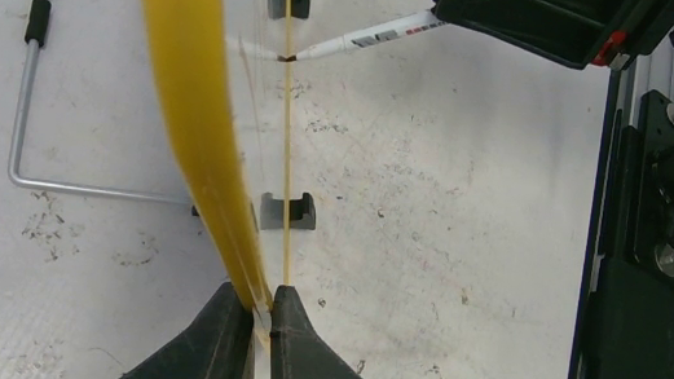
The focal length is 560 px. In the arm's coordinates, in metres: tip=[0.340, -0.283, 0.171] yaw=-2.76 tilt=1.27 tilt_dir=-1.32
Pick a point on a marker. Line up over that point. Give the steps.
Marker: at (418, 22)
Going straight down, the gripper lands at: (151, 366)
Offset right in the image ≈ 0.108 m
Offset up in the image ≈ 0.176 m
Image right, in the arm's axes = (cos(yaw), sin(yaw)) = (cos(-2.76), sin(-2.76)) = (-0.928, -0.372)
Image up, in the arm's axes = (-sin(yaw), cos(yaw)) = (0.372, -0.928)
Move = offset right × image right + offset up × image up = 0.108 × (-0.928, -0.372) + 0.176 × (0.372, -0.928) = (-0.035, -0.204) m
Target = tip + move = (0.340, -0.283) + (-0.035, -0.204) = (0.305, -0.487) m
Distance to move = √((-0.035)² + (-0.204)²) = 0.207 m
Lined up before the move (within 0.02 m)? 0.207 ≥ 0.02, so no
